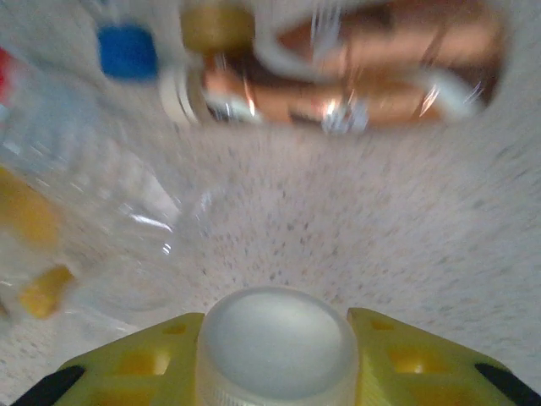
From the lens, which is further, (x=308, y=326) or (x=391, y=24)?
(x=391, y=24)

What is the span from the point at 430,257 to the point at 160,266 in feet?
0.568

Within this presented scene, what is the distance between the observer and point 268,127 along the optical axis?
20.4 centimetres

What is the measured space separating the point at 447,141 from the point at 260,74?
0.114 meters

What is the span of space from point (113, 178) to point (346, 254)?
0.527ft

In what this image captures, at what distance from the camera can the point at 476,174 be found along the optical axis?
7.44 inches

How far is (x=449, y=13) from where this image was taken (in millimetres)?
127

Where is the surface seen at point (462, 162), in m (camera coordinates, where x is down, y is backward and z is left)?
(-0.025, -0.189, -0.110)

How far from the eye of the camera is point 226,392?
67 millimetres

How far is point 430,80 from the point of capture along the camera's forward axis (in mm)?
135

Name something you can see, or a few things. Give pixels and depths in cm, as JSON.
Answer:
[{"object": "white cap", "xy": [276, 337], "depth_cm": 7.7}]

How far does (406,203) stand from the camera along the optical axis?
0.644 ft

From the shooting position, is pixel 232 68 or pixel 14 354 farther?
pixel 14 354

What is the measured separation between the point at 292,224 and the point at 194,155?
76 mm

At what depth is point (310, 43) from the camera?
0.144m

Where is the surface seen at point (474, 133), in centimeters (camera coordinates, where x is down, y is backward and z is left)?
(-4.2, -18.7, -11.6)

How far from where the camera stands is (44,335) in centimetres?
24.4
